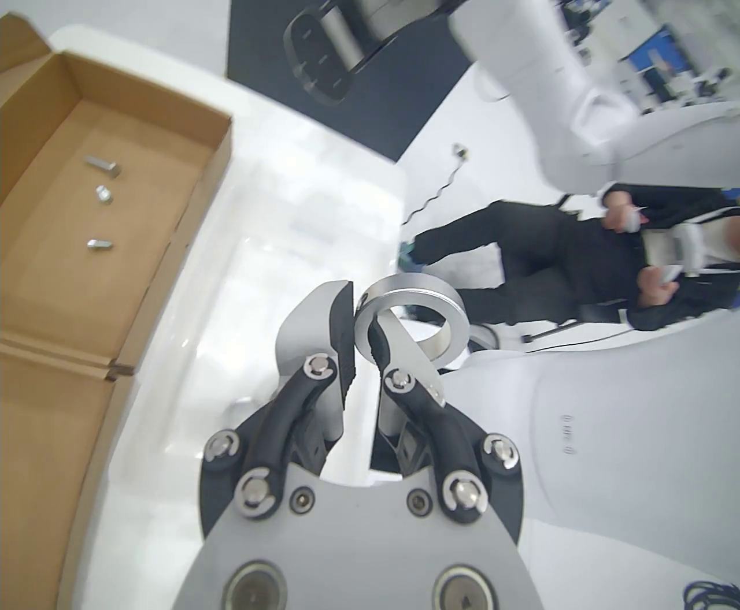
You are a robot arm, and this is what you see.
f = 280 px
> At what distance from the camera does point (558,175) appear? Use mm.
around 378mm
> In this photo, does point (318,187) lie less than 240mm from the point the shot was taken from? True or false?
false
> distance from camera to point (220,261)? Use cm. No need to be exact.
around 35cm
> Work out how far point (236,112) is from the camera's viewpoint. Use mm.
around 417mm
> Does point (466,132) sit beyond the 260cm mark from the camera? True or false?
false
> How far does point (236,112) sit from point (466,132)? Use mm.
around 2002mm
